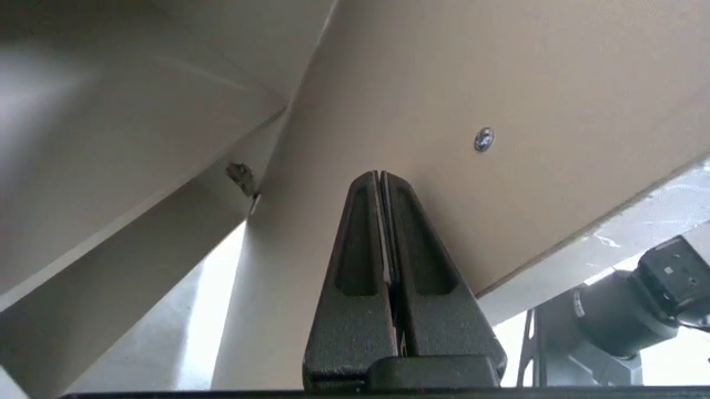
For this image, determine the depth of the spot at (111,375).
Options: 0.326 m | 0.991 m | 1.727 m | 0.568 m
0.568 m
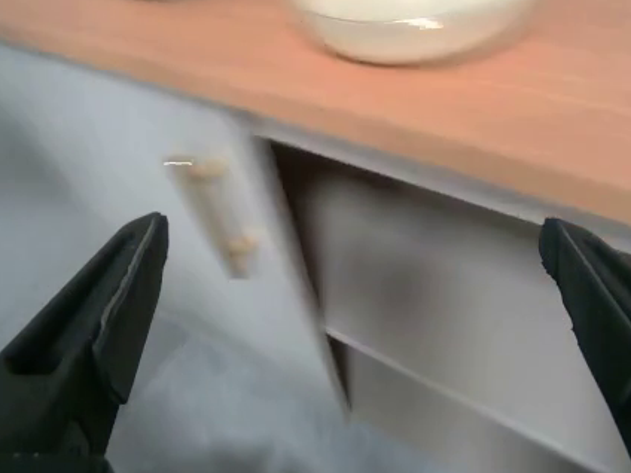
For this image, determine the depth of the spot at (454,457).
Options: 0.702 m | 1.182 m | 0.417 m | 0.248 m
0.702 m
